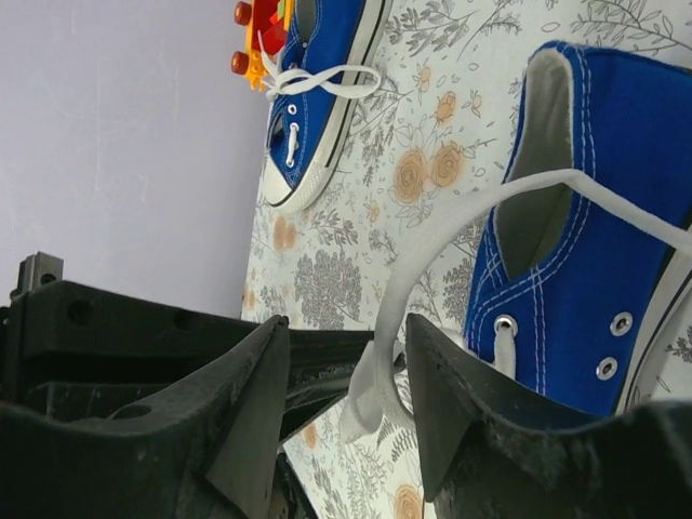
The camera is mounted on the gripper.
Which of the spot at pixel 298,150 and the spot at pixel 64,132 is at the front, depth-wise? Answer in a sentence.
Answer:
It looks like the spot at pixel 298,150 is nearer.
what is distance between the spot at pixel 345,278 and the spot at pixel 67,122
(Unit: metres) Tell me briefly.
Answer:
Roughly 0.487 meters.
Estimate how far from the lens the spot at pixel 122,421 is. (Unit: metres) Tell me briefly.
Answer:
Roughly 0.068 meters from the viewpoint.
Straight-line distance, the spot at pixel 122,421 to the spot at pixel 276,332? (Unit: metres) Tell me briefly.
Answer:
Looks like 0.057 meters.
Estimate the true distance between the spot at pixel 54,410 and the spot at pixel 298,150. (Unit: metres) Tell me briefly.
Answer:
roughly 0.363 meters
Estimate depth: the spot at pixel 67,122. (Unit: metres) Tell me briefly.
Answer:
Estimated at 0.643 meters.
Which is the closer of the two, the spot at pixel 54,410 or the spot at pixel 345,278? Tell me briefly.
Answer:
The spot at pixel 54,410, by the look of it.
